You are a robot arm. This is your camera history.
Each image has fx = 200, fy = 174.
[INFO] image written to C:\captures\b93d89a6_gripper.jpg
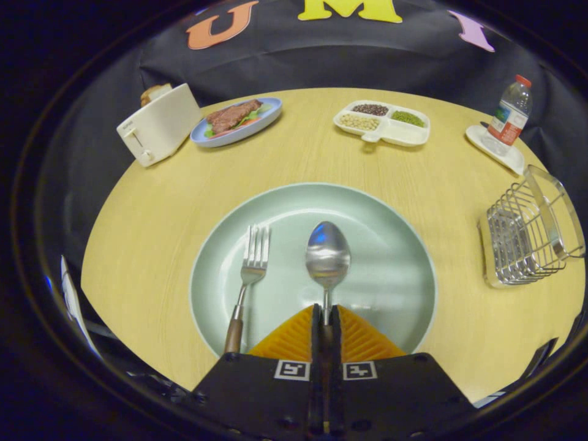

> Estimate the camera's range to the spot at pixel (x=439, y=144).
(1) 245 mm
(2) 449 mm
1
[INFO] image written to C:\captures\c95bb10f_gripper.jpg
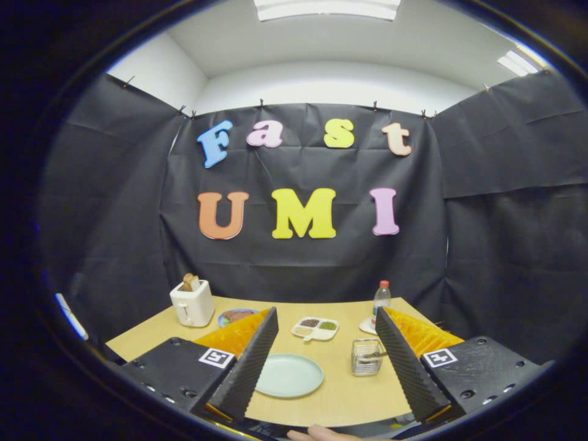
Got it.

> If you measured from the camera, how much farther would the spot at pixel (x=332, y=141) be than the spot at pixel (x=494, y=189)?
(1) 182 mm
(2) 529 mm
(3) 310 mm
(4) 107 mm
2
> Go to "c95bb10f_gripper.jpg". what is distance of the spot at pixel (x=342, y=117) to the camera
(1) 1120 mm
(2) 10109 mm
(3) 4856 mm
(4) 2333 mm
1
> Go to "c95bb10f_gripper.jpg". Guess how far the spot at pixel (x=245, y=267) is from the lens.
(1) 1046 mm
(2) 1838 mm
1
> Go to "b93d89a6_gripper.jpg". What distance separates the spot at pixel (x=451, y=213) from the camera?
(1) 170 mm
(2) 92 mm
1
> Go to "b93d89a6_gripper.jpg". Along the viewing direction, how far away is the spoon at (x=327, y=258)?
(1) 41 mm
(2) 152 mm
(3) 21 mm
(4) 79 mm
2
